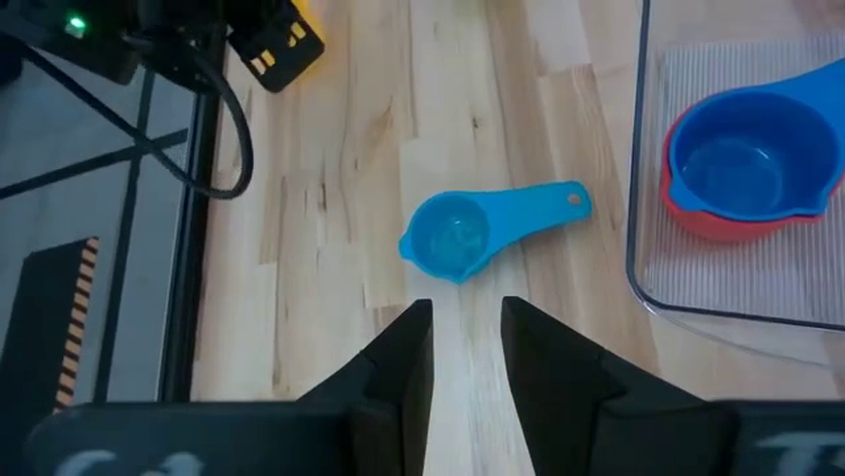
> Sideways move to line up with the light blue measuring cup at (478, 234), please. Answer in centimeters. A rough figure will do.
right 3
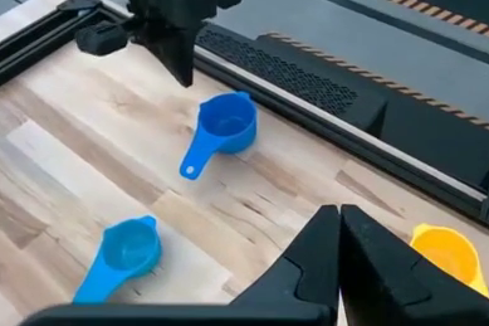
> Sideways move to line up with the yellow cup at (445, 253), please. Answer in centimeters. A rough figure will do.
right 15
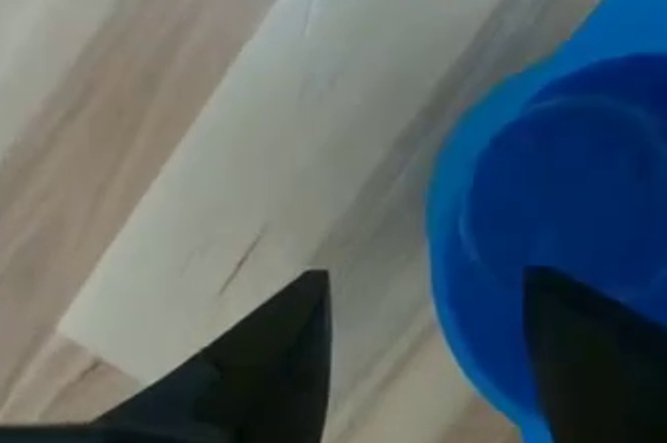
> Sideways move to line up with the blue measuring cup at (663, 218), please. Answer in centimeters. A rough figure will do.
right 6
